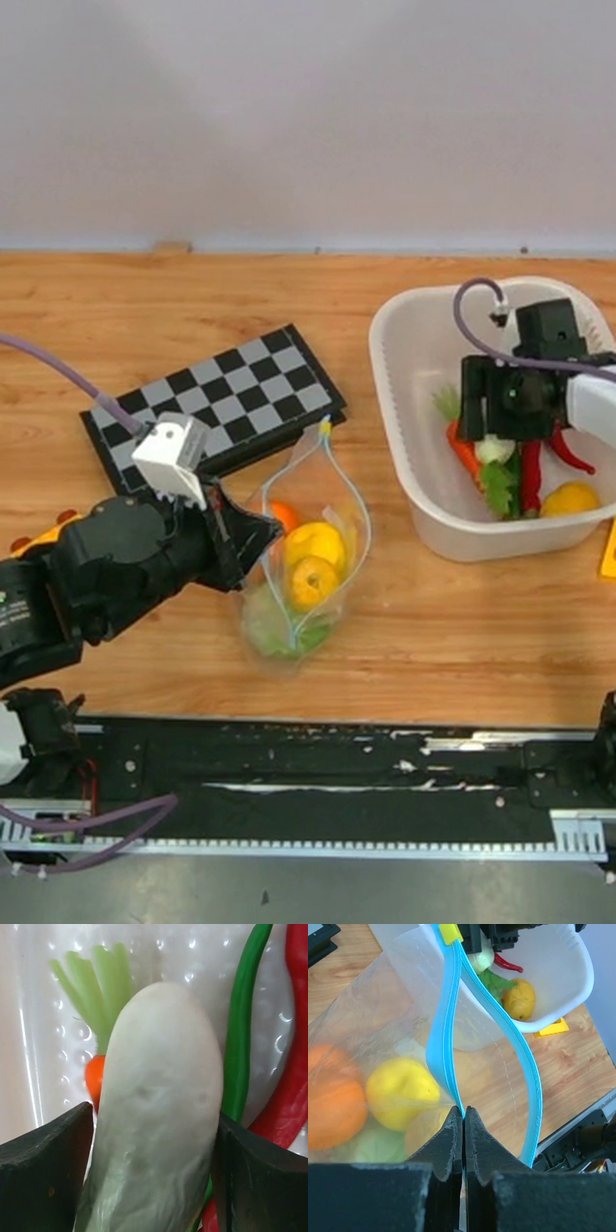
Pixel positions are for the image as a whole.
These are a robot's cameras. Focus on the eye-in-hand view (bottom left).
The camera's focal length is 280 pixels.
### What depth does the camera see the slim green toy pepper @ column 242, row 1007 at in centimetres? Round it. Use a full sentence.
From where the picture was taken, the slim green toy pepper @ column 242, row 1007 is about 14 centimetres away.

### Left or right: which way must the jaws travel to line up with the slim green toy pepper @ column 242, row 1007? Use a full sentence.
Relative to my fingers, the slim green toy pepper @ column 242, row 1007 is on my right.

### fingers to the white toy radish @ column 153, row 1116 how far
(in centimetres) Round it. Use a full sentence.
The white toy radish @ column 153, row 1116 lies roughly 5 centimetres from the fingertips.

